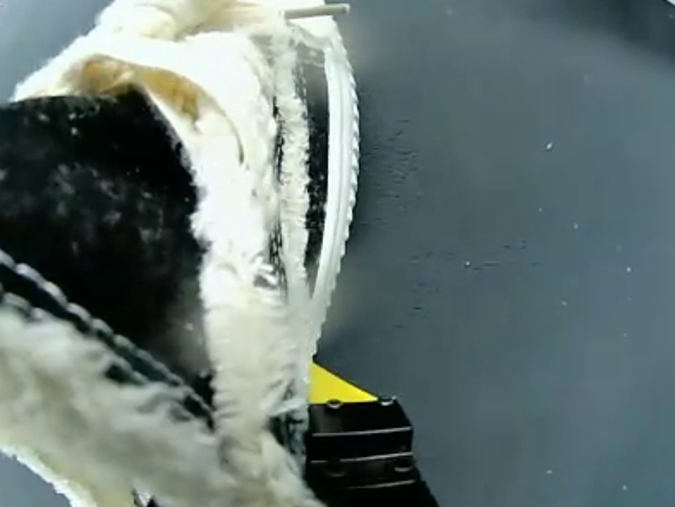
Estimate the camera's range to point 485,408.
0.133 m.
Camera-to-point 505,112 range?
0.137 m.
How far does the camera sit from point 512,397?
0.133 m.
